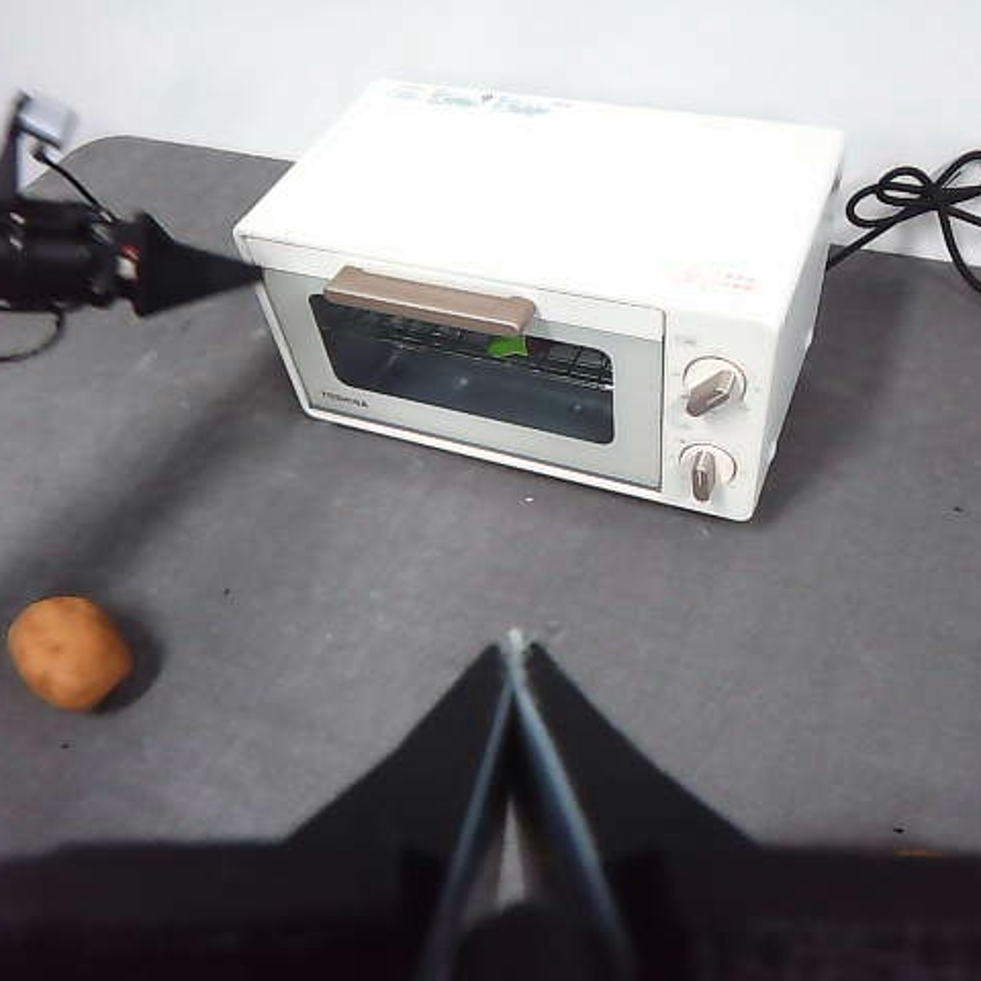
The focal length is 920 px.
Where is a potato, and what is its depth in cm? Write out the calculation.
Position in the image: (72, 655)
Opposite edges: (28, 608), (107, 693)
Size in the image = √((107 - 28)² + (693 - 608)²) = 116 px
Real size ≈ 7.8 cm
Depth = focal length × real size / size in the image = 920 × 7.8 / 116 = 61.9 cm
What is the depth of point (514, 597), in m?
0.642
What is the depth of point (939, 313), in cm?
78.9
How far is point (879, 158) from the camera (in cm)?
78.7
